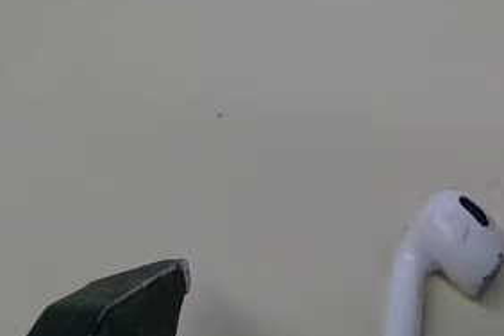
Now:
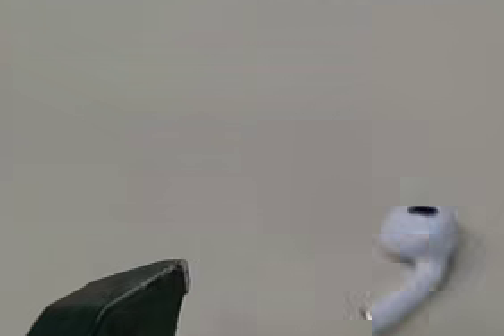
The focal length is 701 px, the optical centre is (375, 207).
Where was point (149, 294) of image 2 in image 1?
on the gripper
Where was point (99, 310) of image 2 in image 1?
on the gripper
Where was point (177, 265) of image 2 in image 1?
on the gripper
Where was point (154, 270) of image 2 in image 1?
on the gripper
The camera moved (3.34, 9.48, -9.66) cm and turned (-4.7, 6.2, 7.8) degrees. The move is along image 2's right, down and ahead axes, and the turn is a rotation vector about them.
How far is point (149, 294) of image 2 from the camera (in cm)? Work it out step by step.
Match in image 1: it moves with the camera, so can't triangulate
Depth by eye ≈ 8.7 cm
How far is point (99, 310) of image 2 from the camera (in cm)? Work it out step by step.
Match in image 1: it moves with the camera, so can't triangulate
Depth by eye ≈ 7.5 cm
